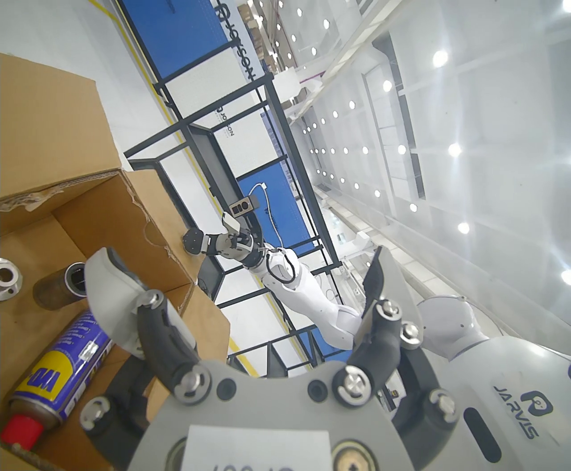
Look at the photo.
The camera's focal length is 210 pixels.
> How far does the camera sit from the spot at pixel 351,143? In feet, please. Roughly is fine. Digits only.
18
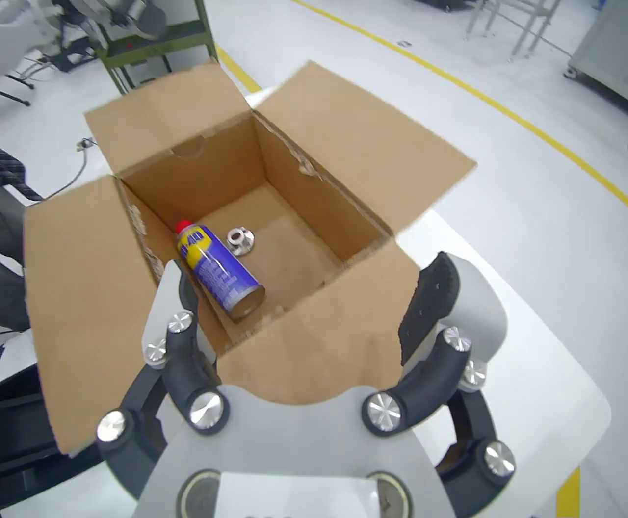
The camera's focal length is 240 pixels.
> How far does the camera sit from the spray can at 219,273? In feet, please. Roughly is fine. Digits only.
1
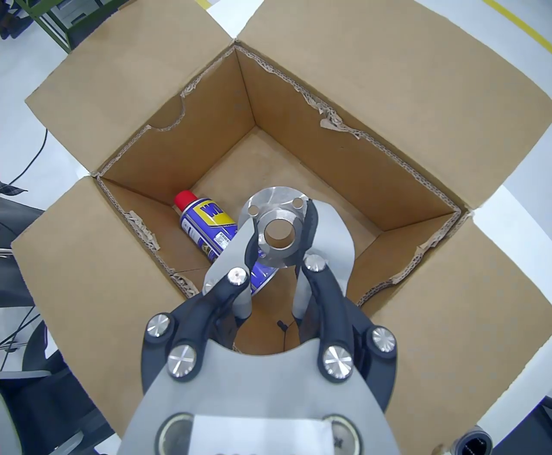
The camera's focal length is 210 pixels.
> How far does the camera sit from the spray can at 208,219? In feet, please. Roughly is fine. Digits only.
1
